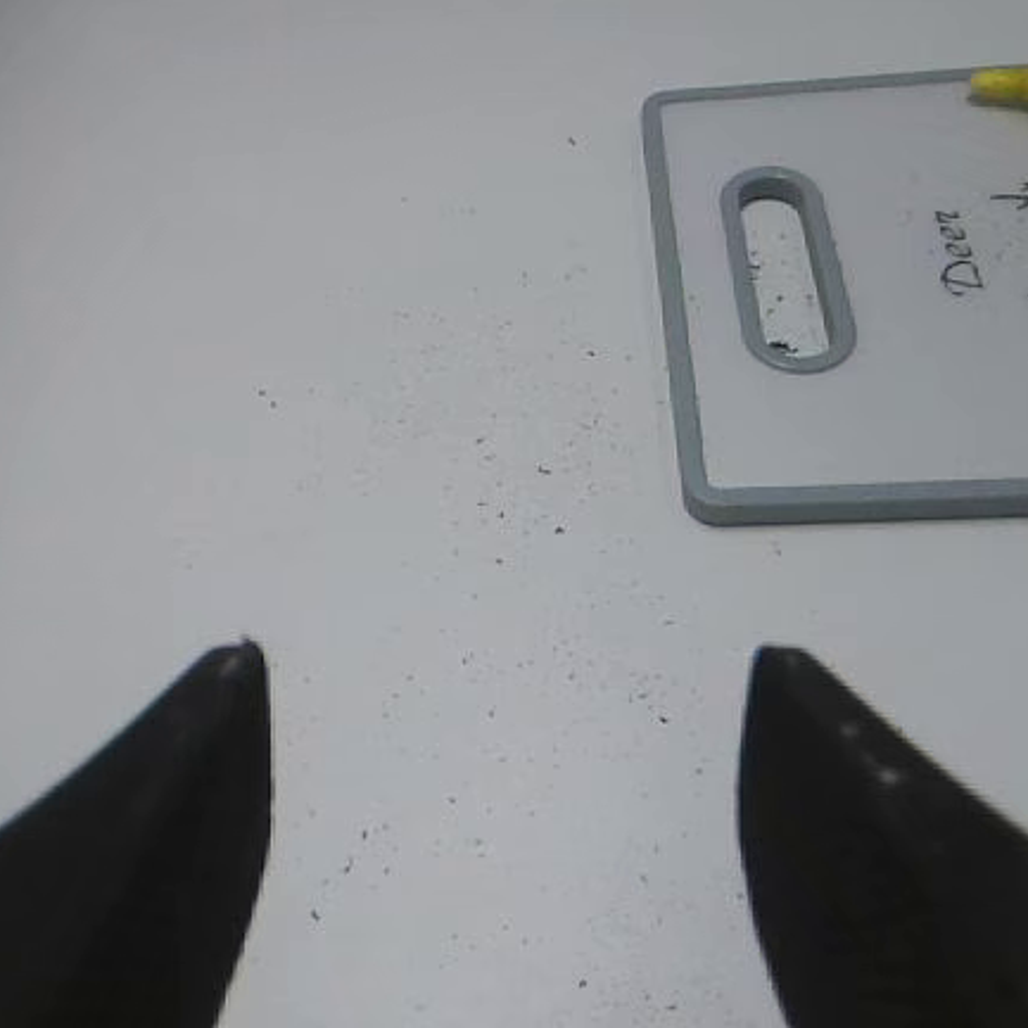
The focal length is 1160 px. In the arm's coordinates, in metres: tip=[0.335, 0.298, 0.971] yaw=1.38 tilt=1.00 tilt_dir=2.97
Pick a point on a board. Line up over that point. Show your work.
Board: at (701, 400)
Where the gripper would land: below the picture
Offset right in the picture ~ 0.067 m
Offset up in the picture ~ 0.215 m
Picture right, in the arm's axes = (cos(yaw), sin(yaw)) = (cos(1.38), sin(1.38)) = (0.190, 0.982)
Picture up, in the arm's axes = (-sin(yaw), cos(yaw)) = (-0.982, 0.190)
Move = offset right * picture right + offset up * picture up = 0.067 * (0.190, 0.982) + 0.215 * (-0.982, 0.190) = (-0.198, 0.107) m
Goal = tip + move = (0.335, 0.298) + (-0.198, 0.107) = (0.137, 0.405) m
Length of the move = sqrt((-0.198)**2 + 0.107**2) = 0.225 m
Lined up already (within 0.02 m)? 0.225 >= 0.02, so no
